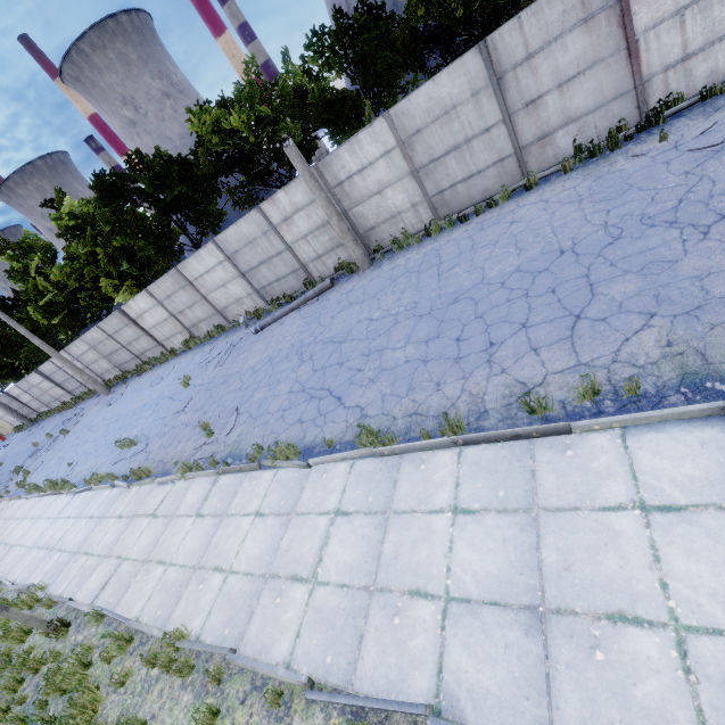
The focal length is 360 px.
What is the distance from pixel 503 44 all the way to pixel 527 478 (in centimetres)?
1076

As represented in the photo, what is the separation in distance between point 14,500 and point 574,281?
84.3 ft

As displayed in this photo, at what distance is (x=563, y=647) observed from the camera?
10.6 feet

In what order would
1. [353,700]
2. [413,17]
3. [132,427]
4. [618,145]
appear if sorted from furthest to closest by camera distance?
[132,427] > [413,17] > [618,145] > [353,700]

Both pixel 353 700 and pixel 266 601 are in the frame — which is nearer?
pixel 353 700

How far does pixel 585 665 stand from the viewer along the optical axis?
307cm

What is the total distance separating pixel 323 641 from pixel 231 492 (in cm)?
424

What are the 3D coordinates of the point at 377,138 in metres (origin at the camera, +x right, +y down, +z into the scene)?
(0.46, -6.97, 11.33)

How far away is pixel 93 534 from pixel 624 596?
490 inches

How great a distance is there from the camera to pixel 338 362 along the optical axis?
945cm

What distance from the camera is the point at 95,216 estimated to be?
71.9 ft

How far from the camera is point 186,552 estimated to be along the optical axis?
23.9 ft

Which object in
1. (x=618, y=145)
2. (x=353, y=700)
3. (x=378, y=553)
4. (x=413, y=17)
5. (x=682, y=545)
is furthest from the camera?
(x=413, y=17)

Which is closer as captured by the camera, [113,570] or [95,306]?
[113,570]

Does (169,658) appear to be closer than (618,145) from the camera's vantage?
Yes

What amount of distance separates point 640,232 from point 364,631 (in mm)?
7744

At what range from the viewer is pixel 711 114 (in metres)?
7.99

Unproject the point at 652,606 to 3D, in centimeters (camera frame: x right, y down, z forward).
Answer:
(247, 207, 309)

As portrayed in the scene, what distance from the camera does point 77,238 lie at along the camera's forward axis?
2241 centimetres

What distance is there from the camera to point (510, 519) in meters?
4.25

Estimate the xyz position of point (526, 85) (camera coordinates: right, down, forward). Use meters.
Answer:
(4.34, -7.33, 9.65)

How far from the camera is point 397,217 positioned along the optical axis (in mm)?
12895

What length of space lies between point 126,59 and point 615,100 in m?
105
